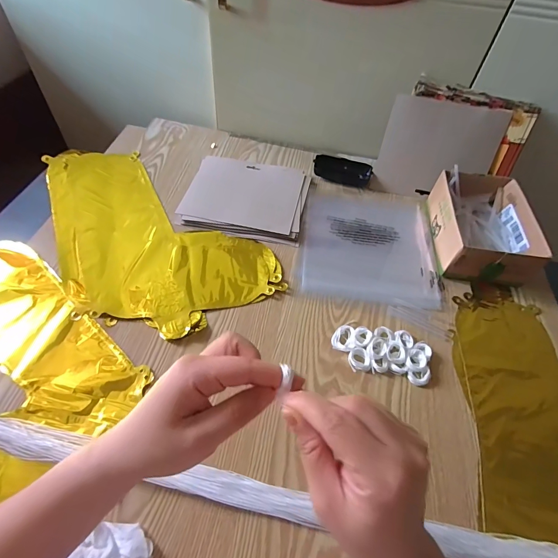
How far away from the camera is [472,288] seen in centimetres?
53.2

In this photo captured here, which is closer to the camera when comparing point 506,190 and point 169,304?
point 169,304

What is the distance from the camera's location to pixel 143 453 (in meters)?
0.199

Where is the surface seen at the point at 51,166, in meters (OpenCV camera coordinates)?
(-0.402, -0.198, 0.591)

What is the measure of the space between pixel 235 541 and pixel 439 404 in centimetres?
27.0

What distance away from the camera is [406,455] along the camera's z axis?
7.03 inches

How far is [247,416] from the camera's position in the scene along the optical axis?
0.210 meters

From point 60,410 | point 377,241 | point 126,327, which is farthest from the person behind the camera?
point 377,241

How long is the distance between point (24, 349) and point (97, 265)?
139 millimetres

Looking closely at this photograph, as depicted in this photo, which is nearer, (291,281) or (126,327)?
(126,327)

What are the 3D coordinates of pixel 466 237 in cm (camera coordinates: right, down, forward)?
(30.3, -6.8, 55.7)

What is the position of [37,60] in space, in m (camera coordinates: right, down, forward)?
(-0.586, -0.532, 0.807)

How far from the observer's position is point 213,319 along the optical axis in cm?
46.2

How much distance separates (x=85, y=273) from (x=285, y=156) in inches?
17.40

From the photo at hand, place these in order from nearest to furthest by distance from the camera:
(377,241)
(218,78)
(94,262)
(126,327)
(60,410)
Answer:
1. (60,410)
2. (126,327)
3. (94,262)
4. (377,241)
5. (218,78)

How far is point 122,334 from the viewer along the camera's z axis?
0.441 meters

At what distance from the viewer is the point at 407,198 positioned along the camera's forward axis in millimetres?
658

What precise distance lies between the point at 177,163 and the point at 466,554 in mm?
699

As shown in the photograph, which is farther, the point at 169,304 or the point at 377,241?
the point at 377,241

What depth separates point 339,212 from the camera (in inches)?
23.87

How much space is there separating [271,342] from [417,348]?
0.189 meters

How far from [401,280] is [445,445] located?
229 mm

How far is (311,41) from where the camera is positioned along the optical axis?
59.5 centimetres
